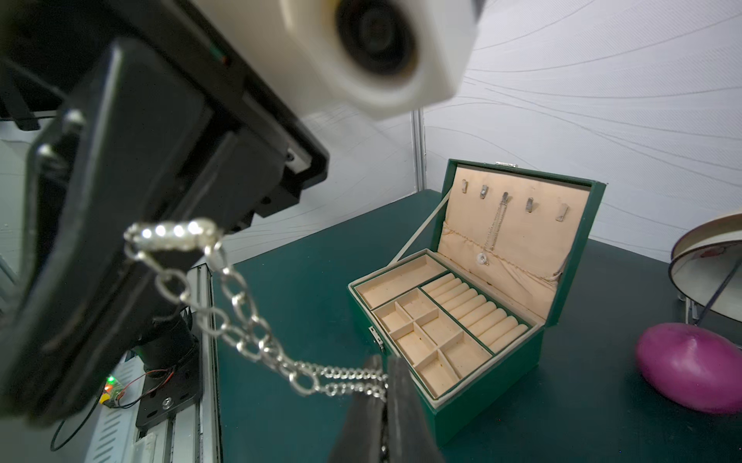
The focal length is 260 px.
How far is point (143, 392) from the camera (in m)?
0.353
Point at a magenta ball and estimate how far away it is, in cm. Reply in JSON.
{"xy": [681, 377], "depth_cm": 26.0}
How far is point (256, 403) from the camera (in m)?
0.341
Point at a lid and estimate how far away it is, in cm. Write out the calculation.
Position in the image: (516, 242)
Edge pixels: (443, 210), (580, 256)
Apparent size = sqrt((580 - 443)**2 + (256 - 210)**2) = 145 px
True size ~ 21.1 cm
Depth = focal length * true size / apparent size = 260 * 21.1 / 145 = 37.8 cm
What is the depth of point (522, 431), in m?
0.280
